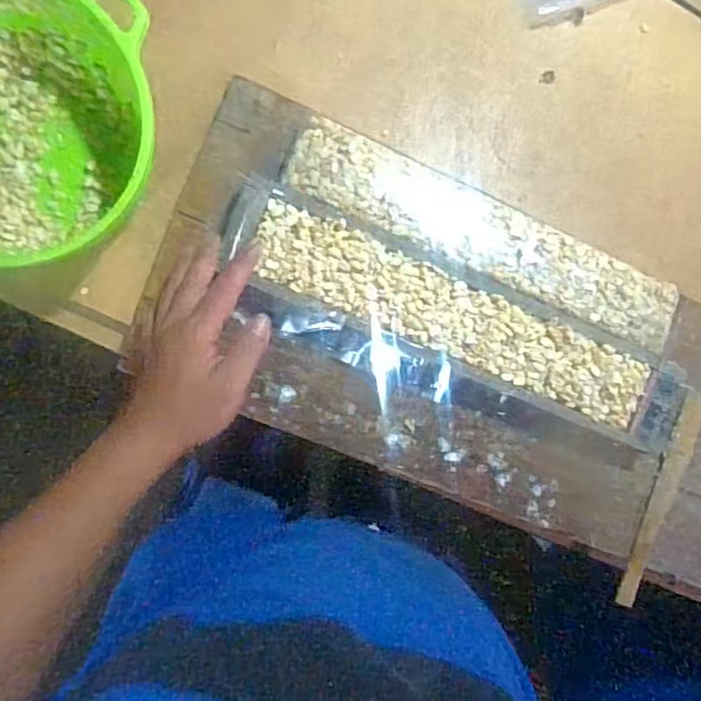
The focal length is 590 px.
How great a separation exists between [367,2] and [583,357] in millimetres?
374

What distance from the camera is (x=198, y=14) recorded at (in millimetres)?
542

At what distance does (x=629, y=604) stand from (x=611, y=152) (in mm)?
454

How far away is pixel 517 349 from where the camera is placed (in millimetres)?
518

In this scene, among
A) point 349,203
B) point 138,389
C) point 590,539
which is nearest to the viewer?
point 138,389

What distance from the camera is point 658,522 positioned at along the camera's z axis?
0.565 meters

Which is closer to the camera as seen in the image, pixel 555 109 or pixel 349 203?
pixel 349 203

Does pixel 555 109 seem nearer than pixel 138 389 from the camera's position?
No

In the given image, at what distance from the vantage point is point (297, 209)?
0.506 metres

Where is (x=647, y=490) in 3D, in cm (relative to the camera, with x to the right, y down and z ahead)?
(29.5, 13.9, 55.9)

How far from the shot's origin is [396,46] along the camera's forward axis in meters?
0.547

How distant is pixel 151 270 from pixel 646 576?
0.559m

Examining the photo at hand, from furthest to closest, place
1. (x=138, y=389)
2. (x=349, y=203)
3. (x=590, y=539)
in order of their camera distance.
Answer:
(x=590, y=539) → (x=349, y=203) → (x=138, y=389)

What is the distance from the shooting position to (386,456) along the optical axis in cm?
55.0

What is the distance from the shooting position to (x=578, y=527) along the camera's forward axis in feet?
1.868

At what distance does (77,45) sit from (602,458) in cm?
58.4

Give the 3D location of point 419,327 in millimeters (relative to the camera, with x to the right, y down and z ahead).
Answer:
(62, -20, 515)

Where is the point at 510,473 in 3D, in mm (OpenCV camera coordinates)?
(157, 120, 560)

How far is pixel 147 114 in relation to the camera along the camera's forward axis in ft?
1.485

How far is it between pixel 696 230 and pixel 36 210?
2.081 ft

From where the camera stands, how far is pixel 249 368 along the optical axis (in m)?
0.439

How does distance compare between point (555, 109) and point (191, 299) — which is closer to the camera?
point (191, 299)

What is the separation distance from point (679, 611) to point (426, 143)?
53.1 centimetres
